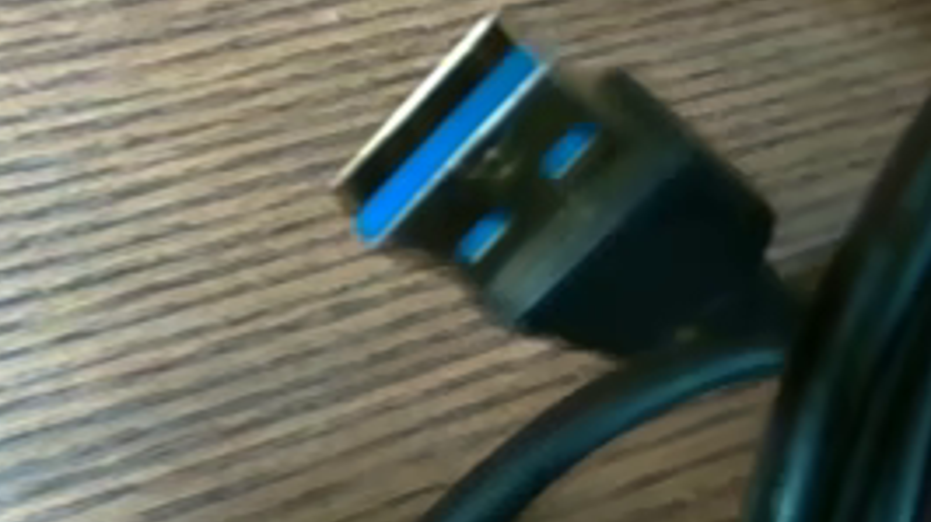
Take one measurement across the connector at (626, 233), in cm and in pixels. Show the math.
Physical size: about 4.0 cm
Edge pixels: (406, 106), (775, 320)
Apparent size = sqrt((775 - 406)^2 + (320 - 106)^2) = 427 px
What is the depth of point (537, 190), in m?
0.094
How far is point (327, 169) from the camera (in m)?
0.103
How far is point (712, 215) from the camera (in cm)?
9.3
